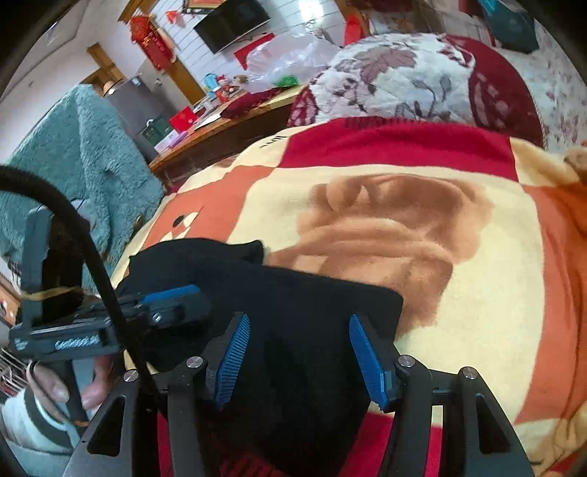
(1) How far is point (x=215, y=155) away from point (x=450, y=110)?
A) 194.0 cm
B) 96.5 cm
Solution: B
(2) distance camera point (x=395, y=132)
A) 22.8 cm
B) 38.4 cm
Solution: A
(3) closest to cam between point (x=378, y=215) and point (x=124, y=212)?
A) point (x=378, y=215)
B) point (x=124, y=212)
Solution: A
